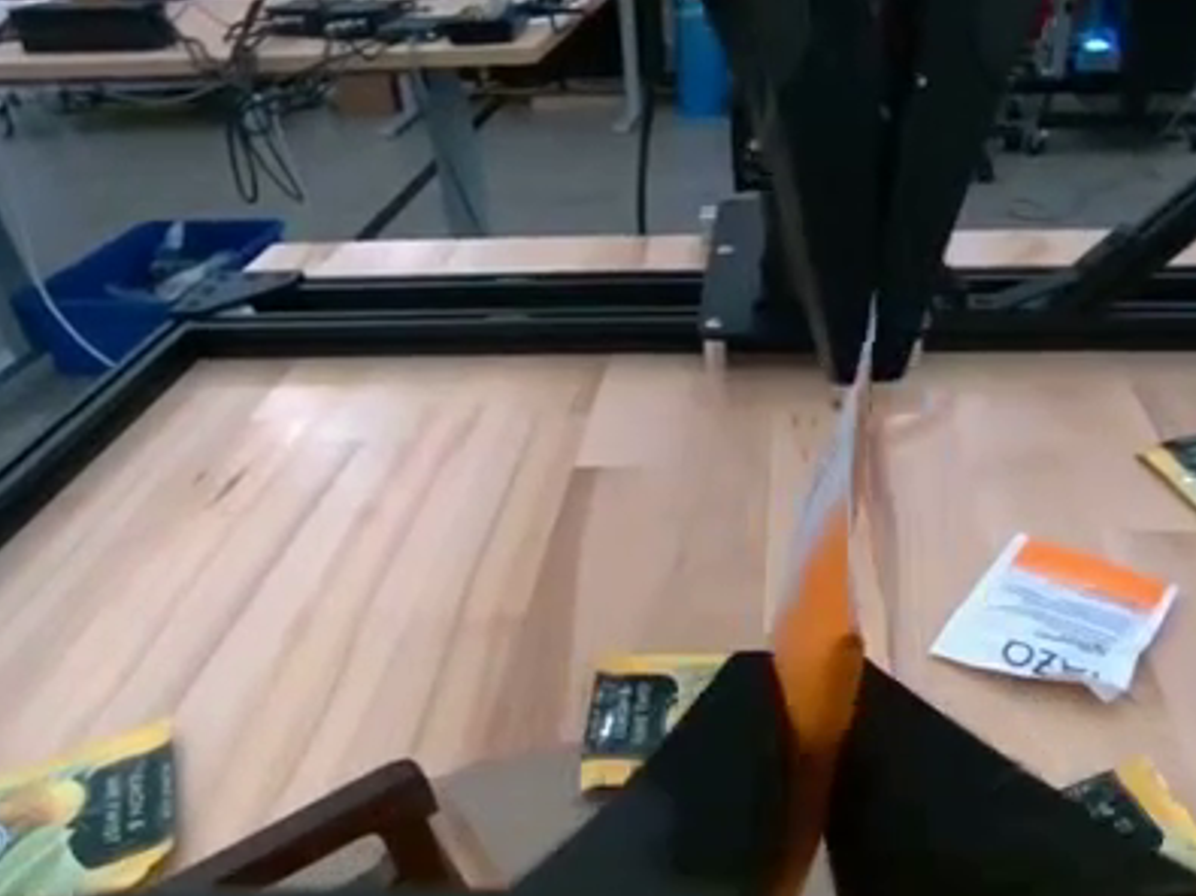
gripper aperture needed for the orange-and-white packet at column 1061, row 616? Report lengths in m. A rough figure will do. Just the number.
0.06
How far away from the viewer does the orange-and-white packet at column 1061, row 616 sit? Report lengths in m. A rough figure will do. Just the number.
0.37
